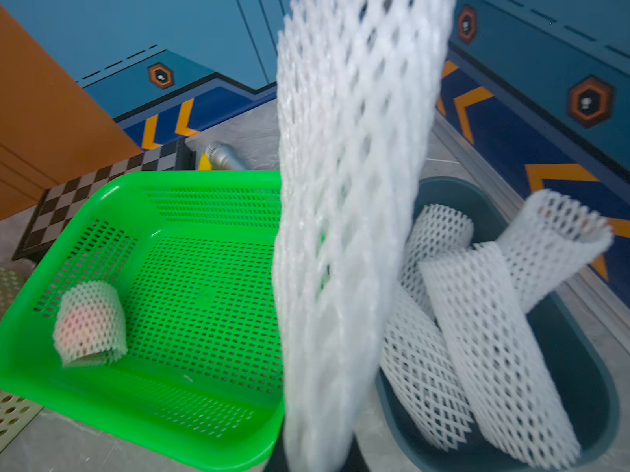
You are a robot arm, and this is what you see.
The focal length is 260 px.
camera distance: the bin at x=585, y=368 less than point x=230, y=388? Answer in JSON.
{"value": true}
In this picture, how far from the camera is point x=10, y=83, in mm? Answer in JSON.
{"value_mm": 454}
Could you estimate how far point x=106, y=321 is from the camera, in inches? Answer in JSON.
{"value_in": 13.4}
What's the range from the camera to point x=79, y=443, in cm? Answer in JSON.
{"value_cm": 32.6}
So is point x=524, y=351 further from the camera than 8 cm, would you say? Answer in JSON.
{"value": true}
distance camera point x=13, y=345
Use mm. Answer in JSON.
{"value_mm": 308}
